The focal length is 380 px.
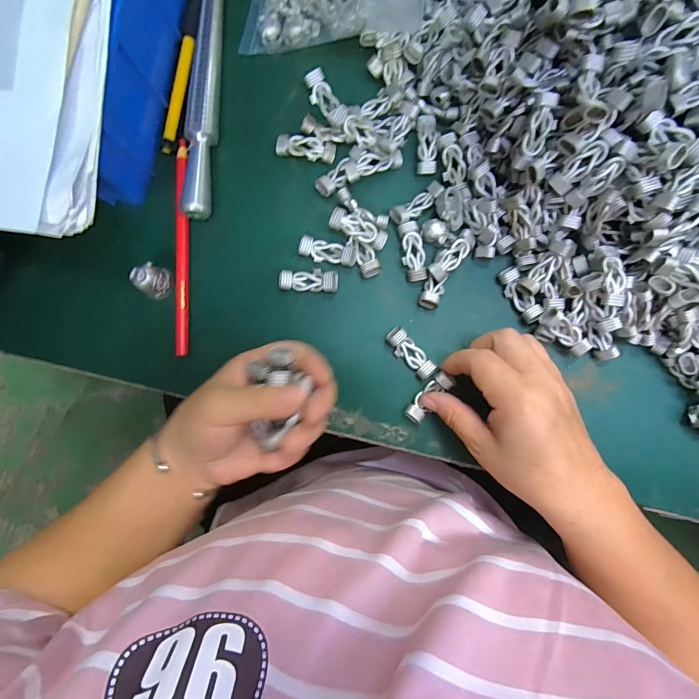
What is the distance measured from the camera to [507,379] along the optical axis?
0.236 metres

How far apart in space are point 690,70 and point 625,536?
292mm

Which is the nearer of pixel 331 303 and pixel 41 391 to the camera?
pixel 331 303

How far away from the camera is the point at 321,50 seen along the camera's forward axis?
303 millimetres

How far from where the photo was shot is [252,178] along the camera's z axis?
0.303m

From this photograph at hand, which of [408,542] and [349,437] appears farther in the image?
[349,437]

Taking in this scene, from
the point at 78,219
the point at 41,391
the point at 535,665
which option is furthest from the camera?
the point at 41,391

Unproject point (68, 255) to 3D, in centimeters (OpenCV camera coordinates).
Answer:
(-21.6, -7.2, 29.2)

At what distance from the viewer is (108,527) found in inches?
9.39

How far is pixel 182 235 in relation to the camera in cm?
29.5

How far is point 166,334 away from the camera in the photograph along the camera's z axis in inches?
11.85

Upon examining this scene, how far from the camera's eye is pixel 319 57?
303 millimetres

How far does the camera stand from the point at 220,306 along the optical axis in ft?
0.989

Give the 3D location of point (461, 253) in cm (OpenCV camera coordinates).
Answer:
(8.6, -7.4, 29.2)

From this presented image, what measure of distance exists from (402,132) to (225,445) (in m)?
0.261

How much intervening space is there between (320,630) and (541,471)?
0.149 m

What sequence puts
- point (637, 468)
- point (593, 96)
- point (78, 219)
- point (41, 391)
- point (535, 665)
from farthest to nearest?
point (41, 391) → point (637, 468) → point (593, 96) → point (78, 219) → point (535, 665)

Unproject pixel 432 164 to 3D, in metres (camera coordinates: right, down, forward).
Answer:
(0.065, -0.144, 0.295)

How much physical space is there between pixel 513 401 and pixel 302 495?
15.0 cm

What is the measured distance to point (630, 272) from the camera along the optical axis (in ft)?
0.945

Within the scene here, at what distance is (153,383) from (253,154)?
19.7cm

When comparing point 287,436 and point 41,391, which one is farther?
point 41,391

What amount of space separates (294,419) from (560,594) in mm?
172
